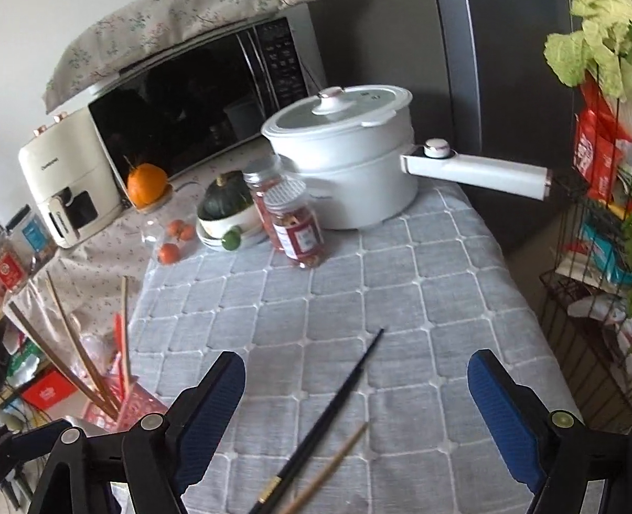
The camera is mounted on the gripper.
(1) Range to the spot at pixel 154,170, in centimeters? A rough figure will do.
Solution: I'd estimate 51 cm.
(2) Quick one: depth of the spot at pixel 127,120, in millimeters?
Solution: I'd say 524 mm.
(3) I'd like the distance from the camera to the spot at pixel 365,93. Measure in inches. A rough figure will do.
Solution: Around 19 in.
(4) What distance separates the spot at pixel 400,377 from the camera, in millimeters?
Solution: Its depth is about 303 mm.
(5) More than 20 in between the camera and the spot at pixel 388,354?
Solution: Nope
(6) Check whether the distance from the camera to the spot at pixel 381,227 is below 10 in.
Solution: Nope
